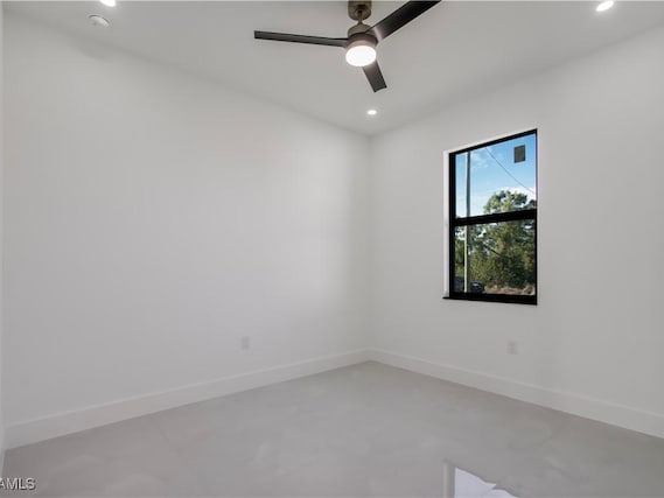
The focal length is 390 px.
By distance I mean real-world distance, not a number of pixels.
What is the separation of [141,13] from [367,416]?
3.13 metres

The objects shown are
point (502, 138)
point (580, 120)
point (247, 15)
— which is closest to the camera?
point (247, 15)

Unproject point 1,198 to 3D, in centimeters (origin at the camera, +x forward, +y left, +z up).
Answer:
(234, 201, 30)

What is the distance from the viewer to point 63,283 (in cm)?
259

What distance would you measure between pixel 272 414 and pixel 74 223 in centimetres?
195

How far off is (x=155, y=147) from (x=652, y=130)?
11.6 ft

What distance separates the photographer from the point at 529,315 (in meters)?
3.25

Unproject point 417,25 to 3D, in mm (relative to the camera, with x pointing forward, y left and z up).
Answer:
(2567, -559, 1472)

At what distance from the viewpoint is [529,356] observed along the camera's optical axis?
323cm

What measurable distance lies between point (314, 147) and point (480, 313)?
234 centimetres

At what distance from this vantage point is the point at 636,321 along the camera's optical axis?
8.79 feet

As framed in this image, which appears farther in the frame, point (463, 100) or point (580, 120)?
point (463, 100)

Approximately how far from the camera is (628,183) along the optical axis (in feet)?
8.95

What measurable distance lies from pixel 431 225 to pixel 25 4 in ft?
11.7

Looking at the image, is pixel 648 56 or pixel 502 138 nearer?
pixel 648 56

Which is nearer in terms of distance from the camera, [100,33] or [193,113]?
[100,33]

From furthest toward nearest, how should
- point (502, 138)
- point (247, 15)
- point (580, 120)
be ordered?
point (502, 138)
point (580, 120)
point (247, 15)

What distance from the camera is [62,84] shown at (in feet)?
8.61

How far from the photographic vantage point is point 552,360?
3087 millimetres

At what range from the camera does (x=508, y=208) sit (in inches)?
140

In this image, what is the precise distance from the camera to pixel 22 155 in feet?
8.12

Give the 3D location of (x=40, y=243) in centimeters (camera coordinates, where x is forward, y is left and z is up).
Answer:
(252, 190, 4)

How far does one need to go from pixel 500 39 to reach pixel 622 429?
281cm
